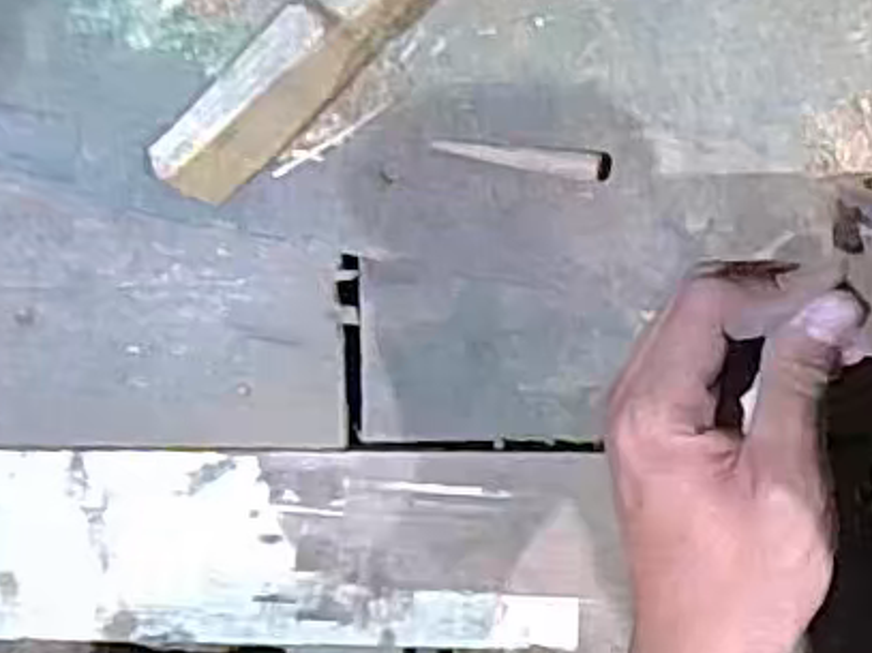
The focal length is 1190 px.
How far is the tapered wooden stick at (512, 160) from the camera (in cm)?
41.5
